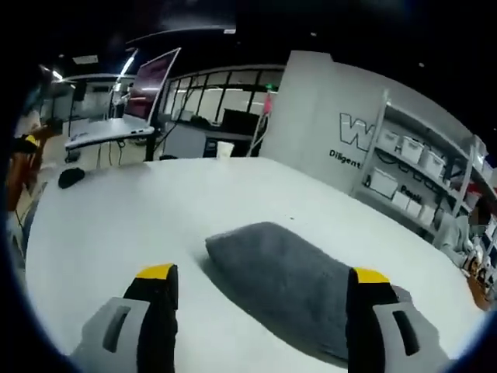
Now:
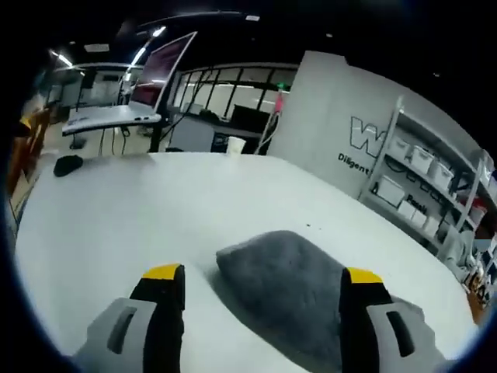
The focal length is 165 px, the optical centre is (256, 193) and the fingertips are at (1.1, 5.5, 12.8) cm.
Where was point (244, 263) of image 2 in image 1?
[231, 249]
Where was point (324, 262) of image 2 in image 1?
[308, 251]
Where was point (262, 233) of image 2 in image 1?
[246, 225]
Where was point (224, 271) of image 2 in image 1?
[212, 255]
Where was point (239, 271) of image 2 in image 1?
[227, 256]
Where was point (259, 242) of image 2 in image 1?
[242, 232]
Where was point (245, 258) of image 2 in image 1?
[230, 245]
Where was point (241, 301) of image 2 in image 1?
[230, 282]
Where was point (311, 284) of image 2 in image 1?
[293, 269]
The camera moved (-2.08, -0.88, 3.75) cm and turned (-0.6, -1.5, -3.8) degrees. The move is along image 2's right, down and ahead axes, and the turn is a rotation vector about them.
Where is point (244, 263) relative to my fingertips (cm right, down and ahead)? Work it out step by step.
In image 1: (231, 249)
Lens distortion: small
Corrected for the turn = (231, 249) rotated by (0.6, 1.5, 3.8) degrees = (232, 245)
Parallax in y = 245 - 263 = -18 px
Pixels from centre = 245 - 193 = 52 px
Depth = (focal length * move down - pixels from centre * move ahead) / parallax = (165 * (-0.88) - 52 * 3.75) / (-18) = (-145.2 - 195) / (-18) = -340.2 / (-18) = 18.9 cm
Right of the camera ~ -1.5 cm
Down from the camera ~ 8.5 cm
Offset = (right, down, depth) - fingertips = (-1.5, 8.5, 18.9) - (1.1, 5.5, 12.8) = (-2.6, 3.0, 6.1) cm
Between the fingers? no
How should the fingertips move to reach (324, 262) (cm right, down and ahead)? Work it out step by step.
In image 1: (308, 251)
Lens distortion: too large to triangulate
Estimated depth ~ 23.4 cm
Right of the camera ~ 10.9 cm
Down from the camera ~ 11.1 cm
Offset = (right, down, depth) - fingertips = (10.9, 11.1, 23.4) - (1.1, 5.5, 12.8) = (9.8, 5.6, 10.6) cm
Between the fingers? no
